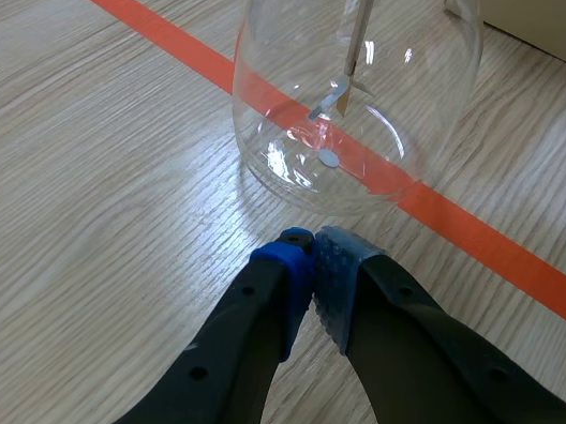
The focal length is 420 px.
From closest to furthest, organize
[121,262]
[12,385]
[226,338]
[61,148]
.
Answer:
[226,338] → [12,385] → [121,262] → [61,148]

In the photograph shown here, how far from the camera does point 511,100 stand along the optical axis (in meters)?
0.241

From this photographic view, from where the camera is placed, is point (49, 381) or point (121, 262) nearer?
point (49, 381)

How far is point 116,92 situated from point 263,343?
189mm

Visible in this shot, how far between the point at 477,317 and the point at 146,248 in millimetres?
141

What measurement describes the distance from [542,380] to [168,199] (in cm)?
17.0

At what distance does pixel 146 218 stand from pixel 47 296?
0.164ft

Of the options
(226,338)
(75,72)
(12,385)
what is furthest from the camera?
(75,72)

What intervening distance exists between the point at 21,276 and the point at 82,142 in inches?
2.84

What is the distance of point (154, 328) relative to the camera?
161mm

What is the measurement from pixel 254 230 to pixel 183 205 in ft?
0.114

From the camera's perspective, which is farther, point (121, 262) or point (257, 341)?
point (121, 262)

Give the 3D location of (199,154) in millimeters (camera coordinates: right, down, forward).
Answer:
(-41, -28, 207)

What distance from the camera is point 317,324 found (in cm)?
16.5

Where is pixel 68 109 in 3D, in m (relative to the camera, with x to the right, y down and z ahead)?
(-0.111, -0.053, 0.219)

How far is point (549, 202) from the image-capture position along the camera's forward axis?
0.203 meters

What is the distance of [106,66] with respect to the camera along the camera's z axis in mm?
238

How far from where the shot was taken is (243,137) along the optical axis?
0.179 metres

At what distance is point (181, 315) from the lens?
0.165 metres

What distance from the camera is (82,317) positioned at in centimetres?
16.2

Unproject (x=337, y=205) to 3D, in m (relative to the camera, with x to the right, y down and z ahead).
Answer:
(0.024, -0.003, 0.187)

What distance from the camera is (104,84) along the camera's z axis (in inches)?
9.07
